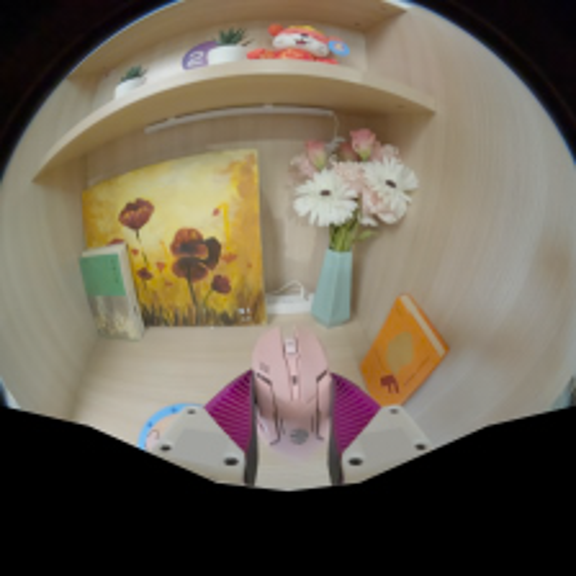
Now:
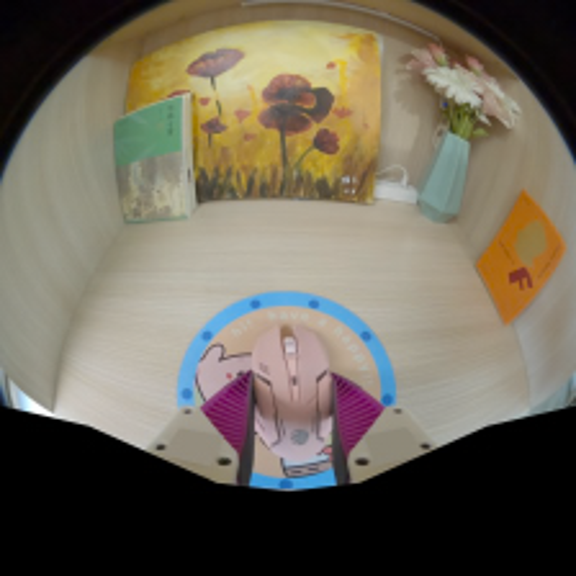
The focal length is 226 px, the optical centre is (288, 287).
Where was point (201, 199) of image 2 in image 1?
[147, 324]
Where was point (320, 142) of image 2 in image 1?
[216, 285]
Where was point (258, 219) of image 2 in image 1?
[181, 347]
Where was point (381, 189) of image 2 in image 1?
[279, 306]
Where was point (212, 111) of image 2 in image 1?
[141, 262]
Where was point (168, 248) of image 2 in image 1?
[127, 364]
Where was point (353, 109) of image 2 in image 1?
[237, 253]
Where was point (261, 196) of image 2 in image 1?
[184, 325]
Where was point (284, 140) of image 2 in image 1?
[191, 285]
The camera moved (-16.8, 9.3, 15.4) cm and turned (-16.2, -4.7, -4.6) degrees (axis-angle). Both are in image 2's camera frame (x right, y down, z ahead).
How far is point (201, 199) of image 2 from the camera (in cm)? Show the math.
Same point in image 1: (147, 324)
Lens distortion: too large to triangulate
Depth by eye: about 39.4 cm
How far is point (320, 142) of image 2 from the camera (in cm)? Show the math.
Same point in image 1: (216, 285)
Lens distortion: too large to triangulate
Depth by eye: about 32.1 cm
